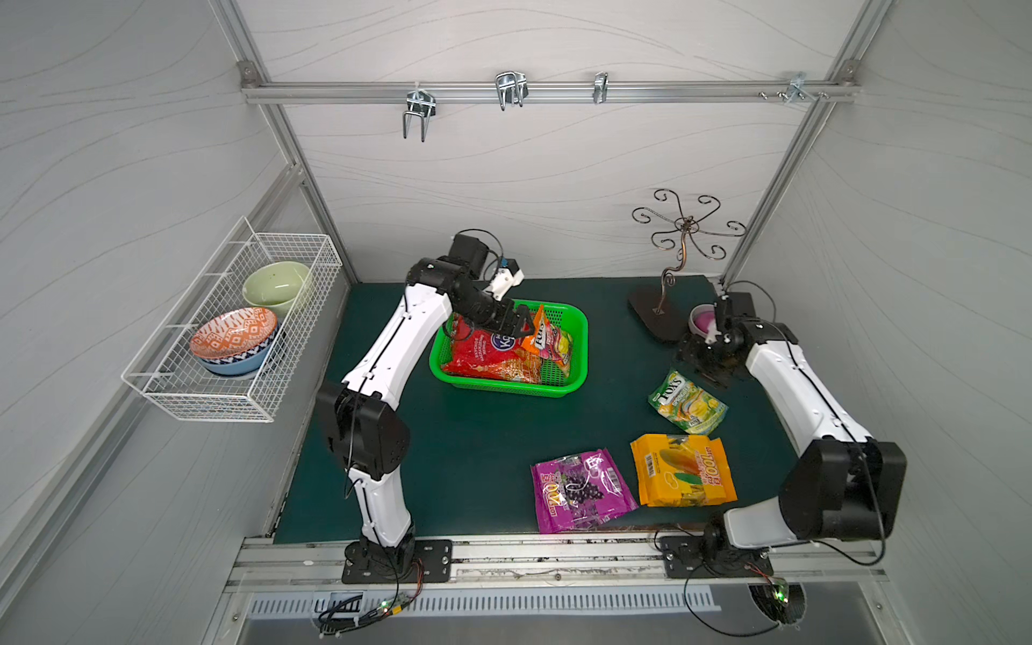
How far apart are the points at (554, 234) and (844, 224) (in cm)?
67.1
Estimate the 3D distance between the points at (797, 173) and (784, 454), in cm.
67.9
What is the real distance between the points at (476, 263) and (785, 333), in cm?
50.3
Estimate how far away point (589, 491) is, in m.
0.786
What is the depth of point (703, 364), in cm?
76.0
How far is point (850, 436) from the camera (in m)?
0.445
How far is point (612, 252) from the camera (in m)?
1.216
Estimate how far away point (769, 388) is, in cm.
55.6
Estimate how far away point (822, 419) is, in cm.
46.9
